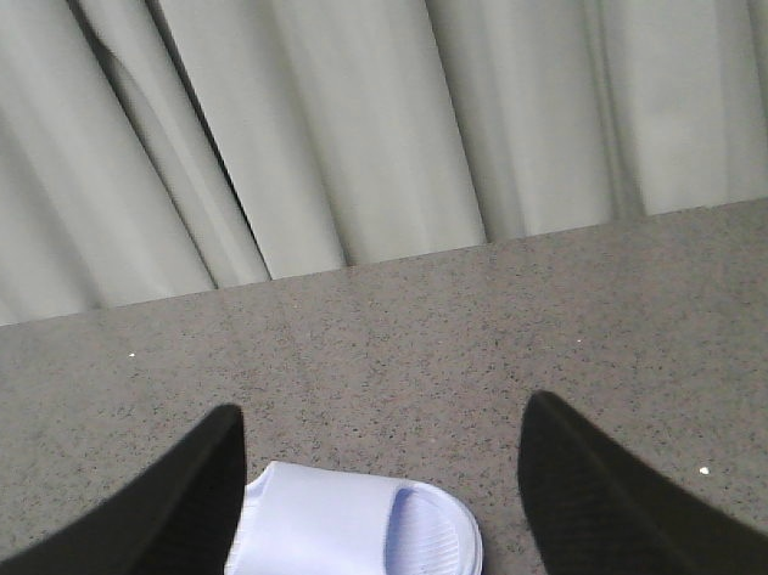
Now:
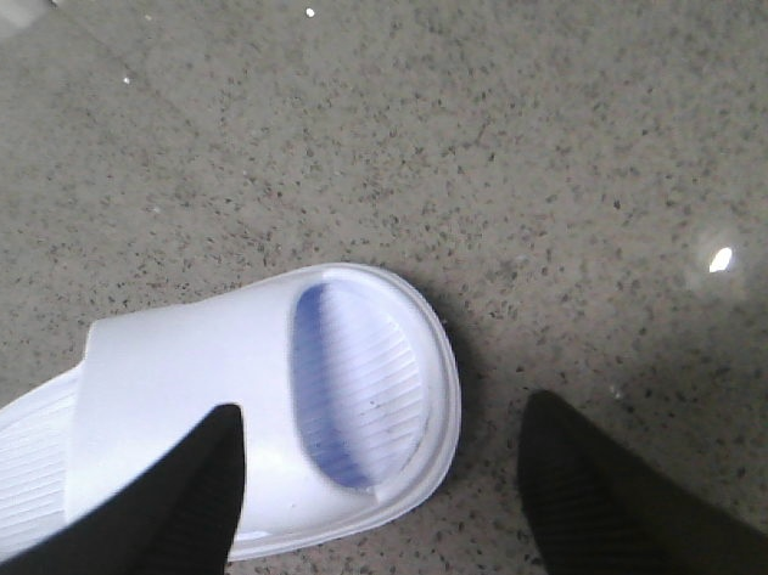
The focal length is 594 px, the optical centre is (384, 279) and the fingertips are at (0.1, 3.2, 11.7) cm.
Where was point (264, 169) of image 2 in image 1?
[385, 419]
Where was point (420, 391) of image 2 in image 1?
[456, 565]
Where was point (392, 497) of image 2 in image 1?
out of view
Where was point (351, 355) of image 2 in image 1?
[416, 539]
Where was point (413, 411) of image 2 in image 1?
out of view
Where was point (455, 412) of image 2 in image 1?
out of view
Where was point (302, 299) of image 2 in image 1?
[399, 492]
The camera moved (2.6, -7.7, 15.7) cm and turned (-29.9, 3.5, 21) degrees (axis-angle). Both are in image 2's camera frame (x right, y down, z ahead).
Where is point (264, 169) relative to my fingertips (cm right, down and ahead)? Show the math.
In image 1: (385, 419)
Lens distortion: small
Without the rotation = (385, 419) rotated by (29.9, -3.5, -21) degrees = (341, 106)
Disparity in x = 341 - 264 = 77 px
Pixels from centre = 341 - 384 = -43 px
Depth = (focal length * move right - pixels from centre * move ahead) / disparity = (594 * 2.6 - (-43) * 15.7) / 77 = (1544.4 - (-675.1)) / 77 = 2219.5 / 77 = 28.8 cm
Right of the camera = (x - centre x) * depth / focal length = (264 - 384) * 28.8 / 594 = -5.8 cm
Down from the camera = (y - centre y) * depth / focal length = (169 - 279) * 28.8 / 594 = -5.3 cm
Offset = (right, down, depth) - fingertips = (-5.8, -5.3, 28.8) - (0.1, 3.2, 11.7) = (-5.9, -8.5, 17.1) cm
Would closing now pinch that exact spot? no
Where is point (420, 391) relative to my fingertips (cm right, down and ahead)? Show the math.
In image 1: (456, 565)
Lens distortion: small
Without the rotation = (456, 565) rotated by (29.9, -3.5, -21) degrees = (449, 208)
Disparity in y = 208 - 391 = -183 px
Pixels from centre = 208 - 279 = -71 px
Depth = (focal length * move down - pixels from centre * move ahead) / disparity = (594 * (-7.7) - (-71) * 15.7) / (-183) = (-4573.8 - (-1114.7)) / (-183) = -3459.1 / (-183) = 18.9 cm
Right of the camera = (x - centre x) * depth / focal length = (420 - 384) * 18.9 / 594 = 1.1 cm
Down from the camera = (y - centre y) * depth / focal length = (391 - 279) * 18.9 / 594 = 3.6 cm
Offset = (right, down, depth) - fingertips = (1.1, 3.6, 18.9) - (0.1, 3.2, 11.7) = (1.0, 0.4, 7.2) cm
Would closing now pinch that exact spot? no
